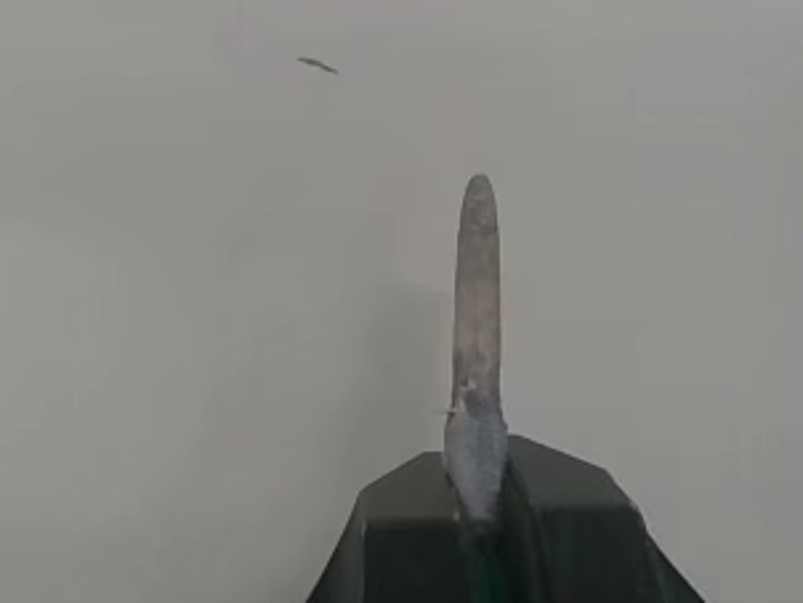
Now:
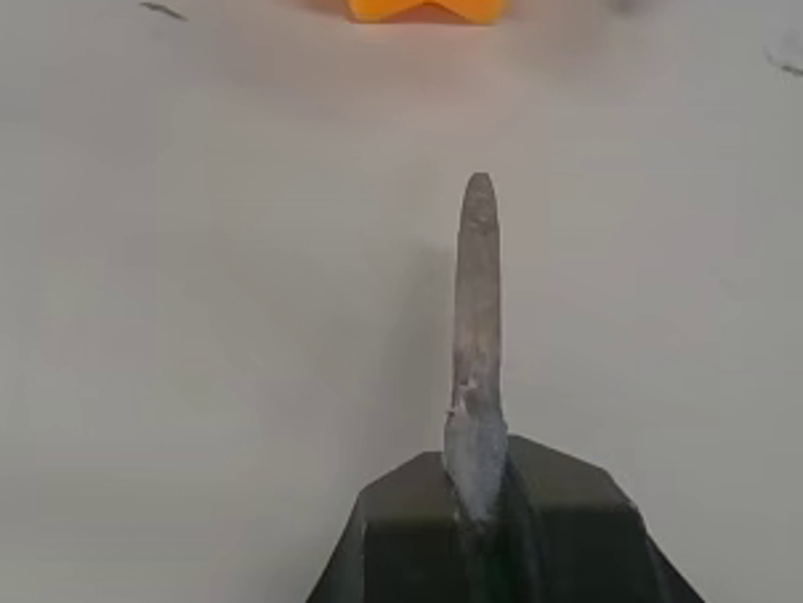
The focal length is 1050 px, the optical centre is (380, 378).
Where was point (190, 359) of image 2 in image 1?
[369, 376]
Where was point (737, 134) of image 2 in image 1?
out of view
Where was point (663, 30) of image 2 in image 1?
[768, 93]
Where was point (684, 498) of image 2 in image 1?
out of view
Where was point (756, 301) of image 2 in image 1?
out of view
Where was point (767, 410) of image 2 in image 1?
out of view
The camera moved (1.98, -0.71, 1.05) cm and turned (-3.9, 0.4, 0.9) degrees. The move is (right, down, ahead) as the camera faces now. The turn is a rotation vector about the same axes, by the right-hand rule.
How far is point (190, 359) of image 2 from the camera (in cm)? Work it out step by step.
Match in image 1: (369, 376)
Lens distortion: small
Corrected for the turn = (369, 376) rotated by (3.9, -0.4, -0.9) degrees = (361, 305)
Disparity in x = 361 − 190 = 171 px
Pixels from centre = 361 − 380 = -19 px
Depth = (focal length × move right − pixels from centre × move ahead) ÷ disparity = (1050 × 1.98 − (-19) × 1.05) ÷ 171 = (2079 − (-19.95)) ÷ 171 = 2098.95 ÷ 171 = 12.3 cm
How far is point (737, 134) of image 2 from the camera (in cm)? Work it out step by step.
Match in image 1: out of view, so can't triangulate
Depth by eye ≈ 15.8 cm
